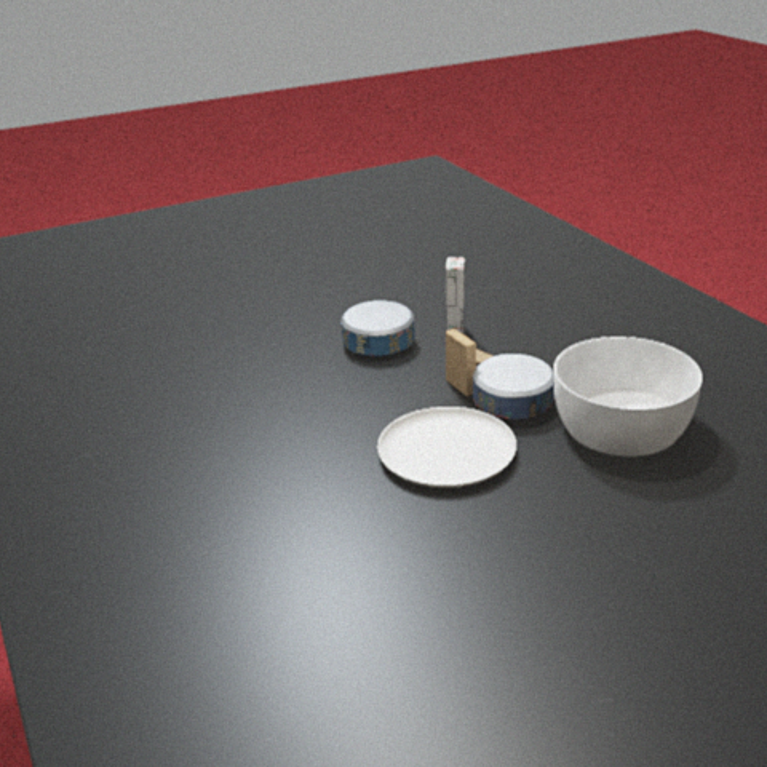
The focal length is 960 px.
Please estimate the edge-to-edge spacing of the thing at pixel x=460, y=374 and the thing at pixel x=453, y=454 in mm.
41

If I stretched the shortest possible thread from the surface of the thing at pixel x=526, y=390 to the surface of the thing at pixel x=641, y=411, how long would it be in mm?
6

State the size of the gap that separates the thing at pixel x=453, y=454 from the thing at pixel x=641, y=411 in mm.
52

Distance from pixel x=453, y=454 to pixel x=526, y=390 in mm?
104

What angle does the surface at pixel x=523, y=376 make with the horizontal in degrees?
0

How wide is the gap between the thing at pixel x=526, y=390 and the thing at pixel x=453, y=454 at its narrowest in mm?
10

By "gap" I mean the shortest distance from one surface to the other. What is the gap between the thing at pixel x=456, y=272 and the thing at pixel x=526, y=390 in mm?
111

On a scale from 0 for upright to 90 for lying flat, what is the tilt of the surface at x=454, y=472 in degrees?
90

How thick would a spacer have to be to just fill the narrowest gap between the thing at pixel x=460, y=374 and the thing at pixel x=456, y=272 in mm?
95

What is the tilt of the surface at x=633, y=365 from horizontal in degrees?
80

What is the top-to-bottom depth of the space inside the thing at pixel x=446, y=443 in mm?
8

